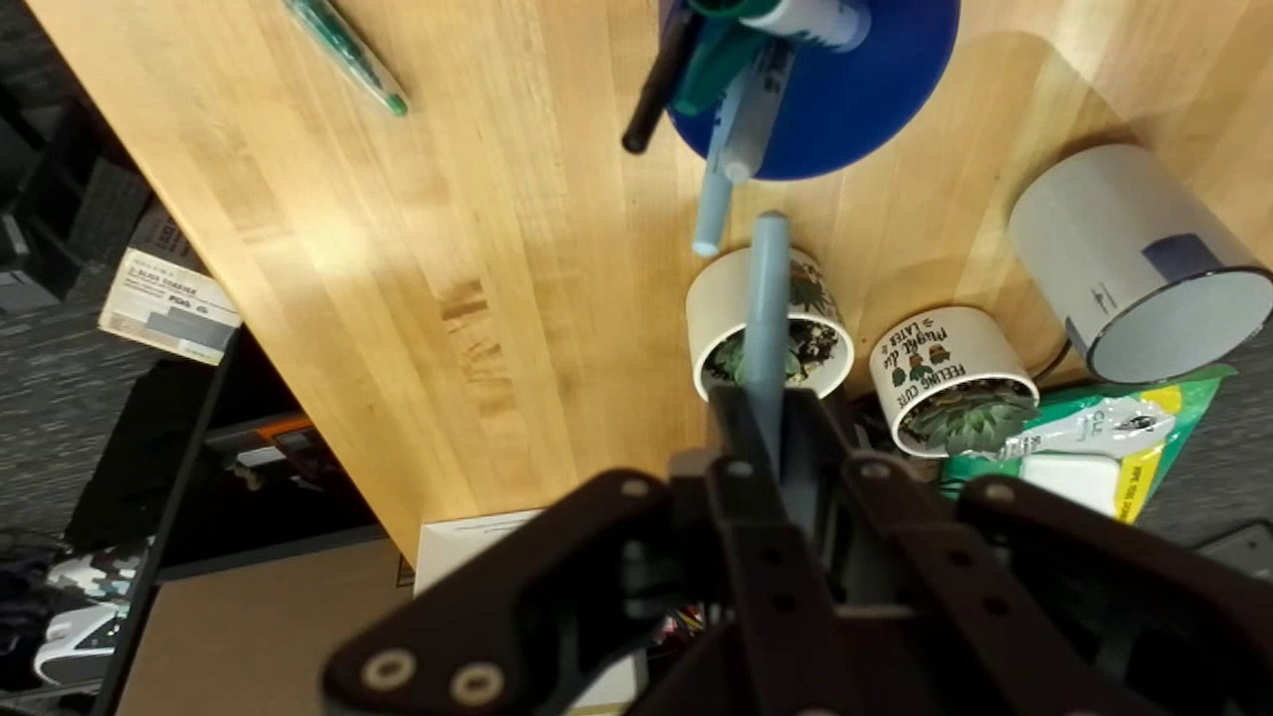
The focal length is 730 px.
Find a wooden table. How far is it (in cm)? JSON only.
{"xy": [556, 417], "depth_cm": 47.5}
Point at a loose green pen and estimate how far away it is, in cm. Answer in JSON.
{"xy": [349, 60], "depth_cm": 27.7}
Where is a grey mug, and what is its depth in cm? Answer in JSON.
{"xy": [1109, 240], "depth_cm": 30.1}
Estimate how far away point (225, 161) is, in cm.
31.9
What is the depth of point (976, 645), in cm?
7.9
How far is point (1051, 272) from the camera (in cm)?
32.6
